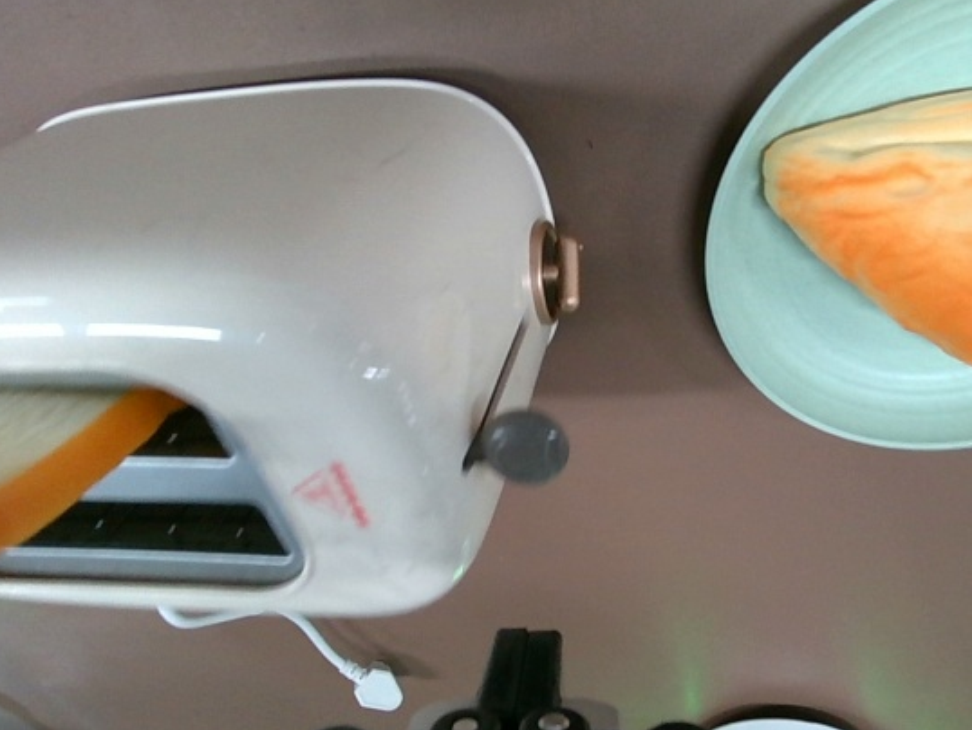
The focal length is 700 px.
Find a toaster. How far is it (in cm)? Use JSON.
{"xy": [329, 262], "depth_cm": 16.5}
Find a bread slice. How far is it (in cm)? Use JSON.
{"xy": [960, 205], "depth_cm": 22.8}
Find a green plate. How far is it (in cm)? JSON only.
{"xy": [819, 349], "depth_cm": 31.5}
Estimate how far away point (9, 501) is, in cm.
15.2
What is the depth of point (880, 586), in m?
0.425
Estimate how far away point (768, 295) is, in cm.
30.1
